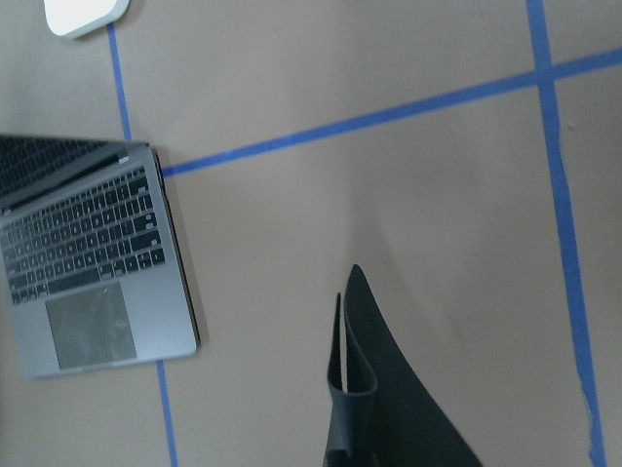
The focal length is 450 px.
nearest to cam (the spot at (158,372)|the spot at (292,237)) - the spot at (292,237)
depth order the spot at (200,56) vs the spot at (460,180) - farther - the spot at (200,56)
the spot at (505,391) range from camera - 0.341 m
